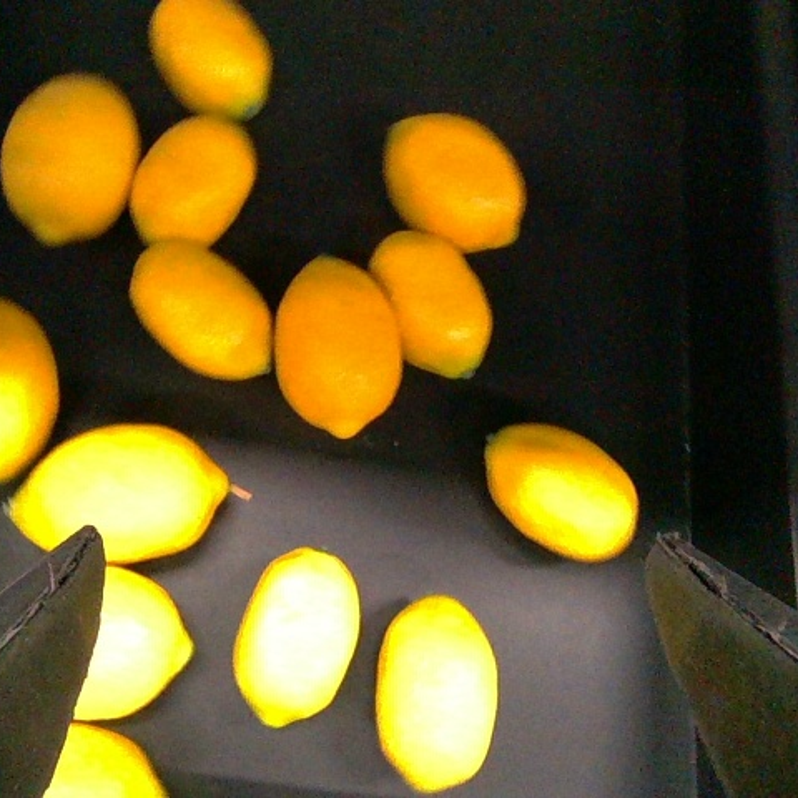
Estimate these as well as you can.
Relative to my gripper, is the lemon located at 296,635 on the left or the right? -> left
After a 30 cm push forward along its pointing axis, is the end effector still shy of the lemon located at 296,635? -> No.
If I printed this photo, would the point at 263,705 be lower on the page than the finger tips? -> Yes.
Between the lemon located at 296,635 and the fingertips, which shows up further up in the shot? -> The fingertips.
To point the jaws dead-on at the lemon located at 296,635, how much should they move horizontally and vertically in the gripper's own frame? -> 1.9 cm left, 14.9 cm down.
